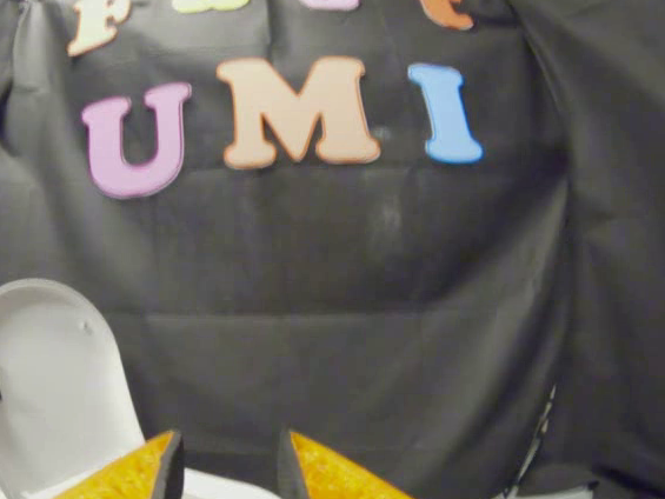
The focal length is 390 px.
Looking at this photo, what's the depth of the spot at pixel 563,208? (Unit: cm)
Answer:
88.5 cm from the camera.
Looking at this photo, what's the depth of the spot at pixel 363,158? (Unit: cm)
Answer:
82.5 cm from the camera.
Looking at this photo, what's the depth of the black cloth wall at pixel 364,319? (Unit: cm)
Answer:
82.5 cm from the camera.
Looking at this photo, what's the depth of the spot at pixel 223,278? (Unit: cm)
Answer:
79.9 cm from the camera.
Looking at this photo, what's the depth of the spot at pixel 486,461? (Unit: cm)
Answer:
81.0 cm from the camera.
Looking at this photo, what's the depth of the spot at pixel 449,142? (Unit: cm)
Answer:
85.5 cm from the camera.
